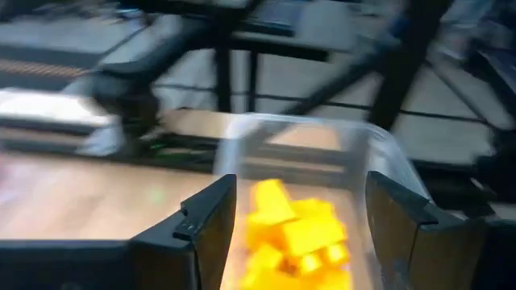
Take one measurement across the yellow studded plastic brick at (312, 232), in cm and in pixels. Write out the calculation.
Actual span ≈ 3.2 cm
Edge pixels: (308, 218), (318, 249)
Span in pixels = √((318 - 308)² + (249 - 218)²) = 33 px
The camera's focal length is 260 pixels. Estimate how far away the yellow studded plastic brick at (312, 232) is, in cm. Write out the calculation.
Distance = focal length · actual span / span in pixels = 260 · 3.2 / 33 = 25.2 cm
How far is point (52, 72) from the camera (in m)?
2.29
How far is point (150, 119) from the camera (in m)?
0.41
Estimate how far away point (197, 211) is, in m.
0.07
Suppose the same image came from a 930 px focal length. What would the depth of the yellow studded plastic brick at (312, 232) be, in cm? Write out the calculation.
Distance = focal length · actual span / span in pixels = 930 · 3.2 / 33 = 90.2 cm
